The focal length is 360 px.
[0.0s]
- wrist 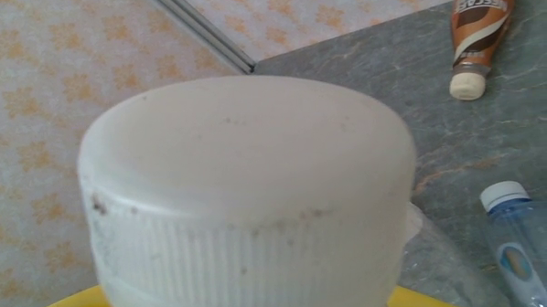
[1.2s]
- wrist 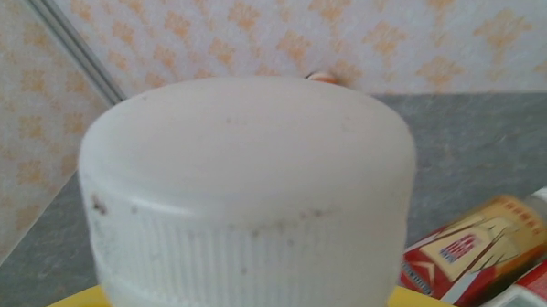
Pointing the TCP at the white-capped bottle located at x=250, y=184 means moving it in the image up.
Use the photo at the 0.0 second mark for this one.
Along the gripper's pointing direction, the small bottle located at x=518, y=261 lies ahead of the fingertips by 0.155 m.
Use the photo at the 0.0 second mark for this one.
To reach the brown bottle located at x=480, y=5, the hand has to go right.
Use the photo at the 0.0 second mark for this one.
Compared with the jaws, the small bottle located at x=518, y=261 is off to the right.
